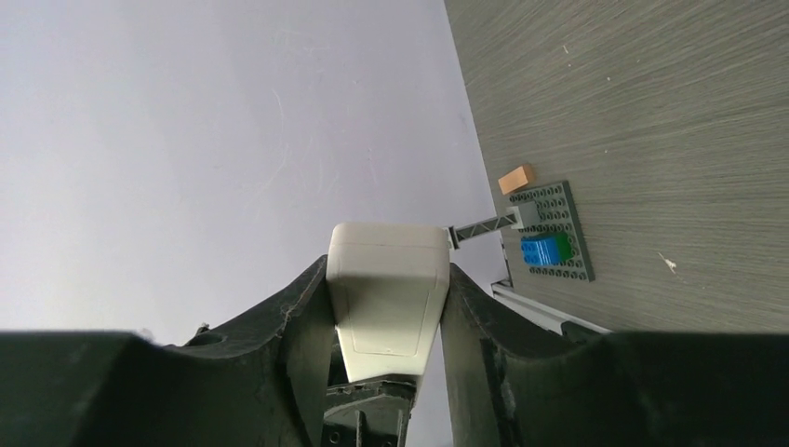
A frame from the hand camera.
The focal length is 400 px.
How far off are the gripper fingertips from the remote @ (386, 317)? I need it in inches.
1.0

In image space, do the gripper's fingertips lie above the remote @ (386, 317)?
yes

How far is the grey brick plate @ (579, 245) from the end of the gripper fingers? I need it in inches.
16.0

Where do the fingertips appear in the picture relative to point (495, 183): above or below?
below

